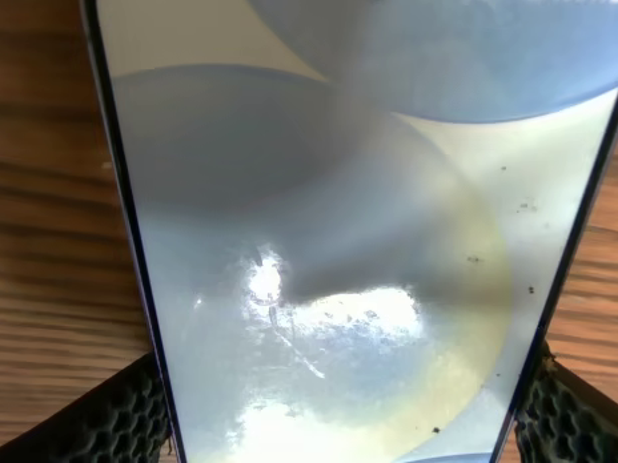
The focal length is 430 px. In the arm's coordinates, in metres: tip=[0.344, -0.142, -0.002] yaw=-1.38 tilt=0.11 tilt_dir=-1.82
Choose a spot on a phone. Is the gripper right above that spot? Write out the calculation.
Phone: at (361, 129)
Where the gripper would land: (321, 375)
Gap right in the image ~ 0.007 m
Gap up in the image ~ 0.055 m
Image right, in the arm's axes = (cos(yaw), sin(yaw)) = (cos(-1.38), sin(-1.38)) = (0.190, -0.982)
Image up, in the arm's axes = (-sin(yaw), cos(yaw)) = (0.982, 0.190)
Move = gap right * image right + gap up * image up = 0.007 * (0.190, -0.982) + 0.055 * (0.982, 0.190) = (0.055, 0.004) m
Target = tip + move = (0.344, -0.142) + (0.055, 0.004) = (0.399, -0.138) m
Length of the move = sqrt(0.055**2 + 0.004**2) = 0.055 m
Lined up (within 0.02 m)? 0.055 >= 0.02, so no
